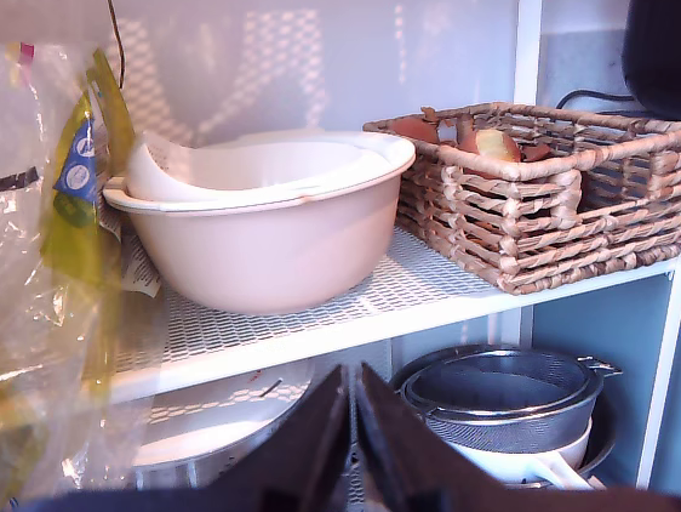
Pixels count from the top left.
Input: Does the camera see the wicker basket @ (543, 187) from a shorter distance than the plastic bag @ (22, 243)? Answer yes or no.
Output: no
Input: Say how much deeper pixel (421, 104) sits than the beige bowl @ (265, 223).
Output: about 29.5 cm
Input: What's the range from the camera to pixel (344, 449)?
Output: about 11.6 cm
